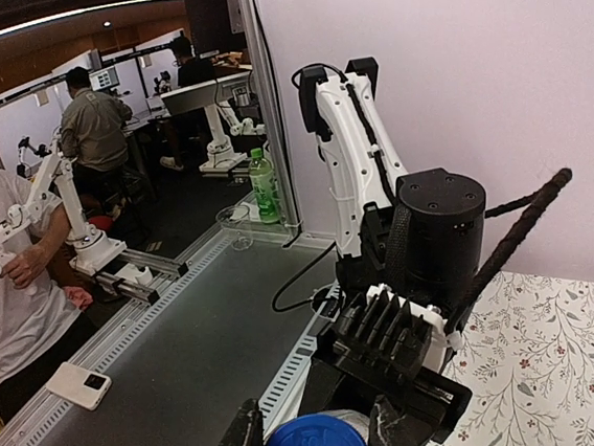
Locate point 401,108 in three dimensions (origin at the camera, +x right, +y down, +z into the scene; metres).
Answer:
(0.198, -0.221, 0.642)

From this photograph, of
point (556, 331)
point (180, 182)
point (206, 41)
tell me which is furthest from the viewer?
point (180, 182)

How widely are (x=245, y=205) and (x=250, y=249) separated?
0.21 metres

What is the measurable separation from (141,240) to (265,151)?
2108 millimetres

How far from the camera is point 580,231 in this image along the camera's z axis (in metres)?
0.57

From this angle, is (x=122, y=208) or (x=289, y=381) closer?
(x=289, y=381)

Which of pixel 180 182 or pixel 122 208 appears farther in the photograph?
pixel 180 182

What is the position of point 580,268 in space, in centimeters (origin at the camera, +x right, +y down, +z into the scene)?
(61.7, 9.6, 60.0)

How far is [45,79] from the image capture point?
8.107 feet

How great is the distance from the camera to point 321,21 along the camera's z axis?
61.6 cm

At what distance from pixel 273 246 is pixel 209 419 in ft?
1.56

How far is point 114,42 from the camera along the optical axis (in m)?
4.37

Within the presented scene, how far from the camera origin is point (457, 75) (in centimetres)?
55.8

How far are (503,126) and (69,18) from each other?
17.871 feet

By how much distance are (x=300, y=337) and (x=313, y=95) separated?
1.351 feet

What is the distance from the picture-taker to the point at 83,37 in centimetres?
396.5

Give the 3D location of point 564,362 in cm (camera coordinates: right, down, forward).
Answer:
(42.9, 22.4, 43.1)

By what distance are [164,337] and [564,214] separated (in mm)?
852

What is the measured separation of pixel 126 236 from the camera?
2775mm

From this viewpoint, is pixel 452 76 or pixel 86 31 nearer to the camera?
pixel 452 76

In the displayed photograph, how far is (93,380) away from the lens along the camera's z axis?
1.908 feet

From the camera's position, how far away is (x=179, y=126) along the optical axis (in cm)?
356.5

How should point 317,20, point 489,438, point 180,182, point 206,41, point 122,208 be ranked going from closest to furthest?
point 489,438
point 317,20
point 206,41
point 122,208
point 180,182
